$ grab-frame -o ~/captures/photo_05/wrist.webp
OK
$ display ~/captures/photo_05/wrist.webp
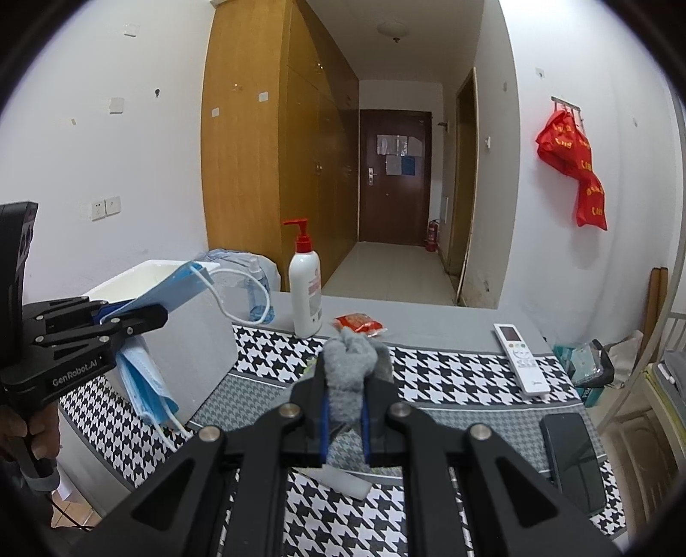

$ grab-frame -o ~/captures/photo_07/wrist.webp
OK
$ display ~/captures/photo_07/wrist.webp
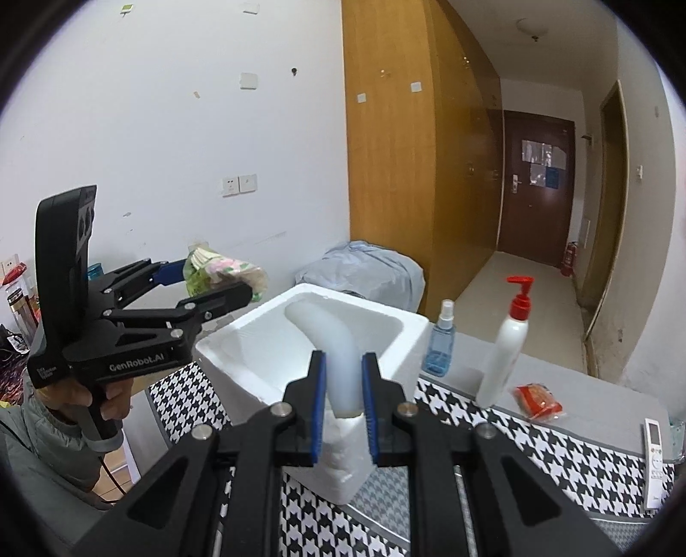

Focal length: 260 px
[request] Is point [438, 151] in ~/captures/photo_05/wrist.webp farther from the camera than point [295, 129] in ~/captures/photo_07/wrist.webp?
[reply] Yes
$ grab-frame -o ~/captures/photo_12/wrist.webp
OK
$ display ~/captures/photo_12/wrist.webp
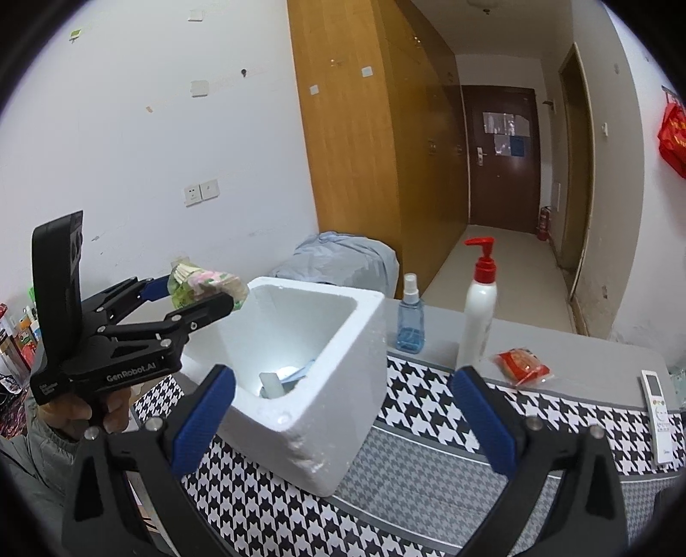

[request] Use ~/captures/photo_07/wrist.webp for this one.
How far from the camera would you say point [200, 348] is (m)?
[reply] 0.229 m
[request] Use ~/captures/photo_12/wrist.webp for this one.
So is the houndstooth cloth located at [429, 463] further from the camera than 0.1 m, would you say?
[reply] Yes
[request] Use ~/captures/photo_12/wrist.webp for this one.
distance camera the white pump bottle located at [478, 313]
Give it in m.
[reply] 0.283 m
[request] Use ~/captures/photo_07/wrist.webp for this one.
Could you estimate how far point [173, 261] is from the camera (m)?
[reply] 0.933 m
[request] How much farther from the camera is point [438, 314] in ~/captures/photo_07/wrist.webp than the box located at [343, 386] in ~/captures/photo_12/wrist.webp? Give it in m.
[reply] 1.602 m
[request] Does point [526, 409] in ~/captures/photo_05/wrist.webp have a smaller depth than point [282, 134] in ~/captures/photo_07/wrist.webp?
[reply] Yes
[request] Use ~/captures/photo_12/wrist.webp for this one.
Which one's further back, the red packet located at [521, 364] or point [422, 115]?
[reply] Point [422, 115]
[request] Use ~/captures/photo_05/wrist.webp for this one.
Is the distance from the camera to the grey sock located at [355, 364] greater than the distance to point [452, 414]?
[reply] No
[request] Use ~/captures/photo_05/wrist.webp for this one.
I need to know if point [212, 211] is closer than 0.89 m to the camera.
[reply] No
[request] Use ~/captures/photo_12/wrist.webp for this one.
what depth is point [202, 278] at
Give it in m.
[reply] 0.178 m
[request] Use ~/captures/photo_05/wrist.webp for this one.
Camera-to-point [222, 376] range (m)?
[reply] 0.344 m
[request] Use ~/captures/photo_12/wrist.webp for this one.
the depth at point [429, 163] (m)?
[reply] 1.646 m
